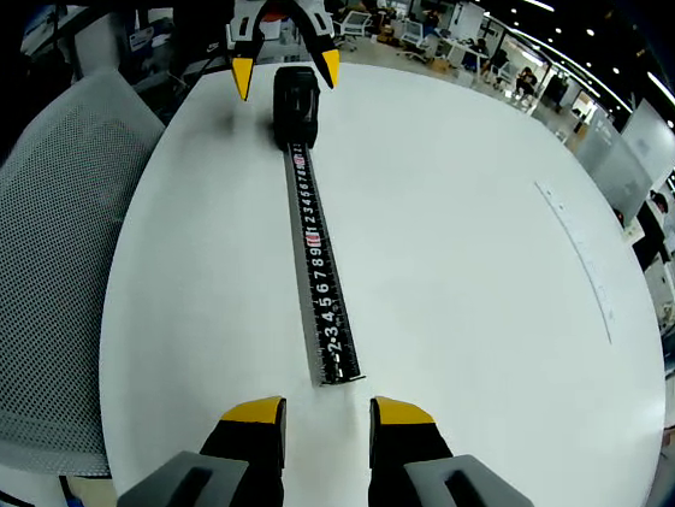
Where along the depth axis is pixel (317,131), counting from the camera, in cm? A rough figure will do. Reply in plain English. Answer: Roughly 26 centimetres from the viewpoint.
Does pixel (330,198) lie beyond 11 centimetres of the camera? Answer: Yes.
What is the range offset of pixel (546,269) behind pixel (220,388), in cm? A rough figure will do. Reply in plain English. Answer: Approximately 9 centimetres.
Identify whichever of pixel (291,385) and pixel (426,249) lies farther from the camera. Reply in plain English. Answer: Pixel (426,249), I'd say.
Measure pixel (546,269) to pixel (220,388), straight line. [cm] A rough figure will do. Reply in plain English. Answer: Around 35 centimetres, point to point.
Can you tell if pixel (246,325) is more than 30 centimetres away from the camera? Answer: No.
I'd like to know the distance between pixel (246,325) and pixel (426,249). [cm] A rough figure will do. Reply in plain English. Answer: Just about 16 centimetres.
